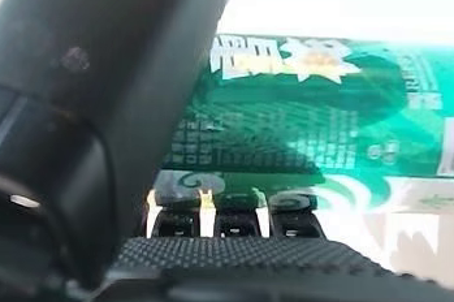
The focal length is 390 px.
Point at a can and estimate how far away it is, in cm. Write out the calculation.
Location: (294, 124)
Opposite edges: (355, 207), (362, 41)
Size in pixels = √((362 - 355)² + (207 - 41)²) = 166 px
Real size ≈ 5.0 cm
Distance = focal length × real size / size in pixels = 390 × 5.0 / 166 = 11.7 cm
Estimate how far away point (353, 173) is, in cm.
11.4
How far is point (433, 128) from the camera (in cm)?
11.3
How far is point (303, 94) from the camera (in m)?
0.109
